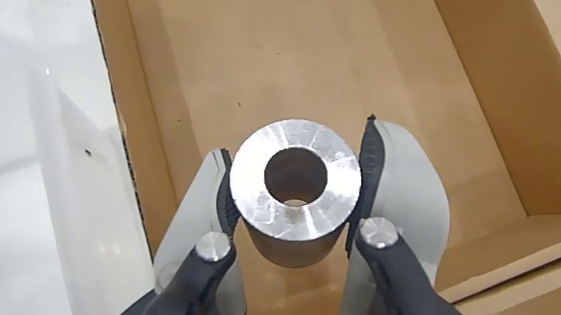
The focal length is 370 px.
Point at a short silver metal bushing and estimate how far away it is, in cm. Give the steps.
Pixel: (321, 215)
Edges: (232, 164), (349, 217)
Size in the image = sqrt((349 - 232)**2 + (217 - 164)**2) = 128 px
Actual size ~ 3.7 cm
Depth = focal length * actual size / size in the image = 370 * 3.7 / 128 = 10.7 cm
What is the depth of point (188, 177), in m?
0.21
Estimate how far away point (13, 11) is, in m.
0.23
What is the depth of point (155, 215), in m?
0.16
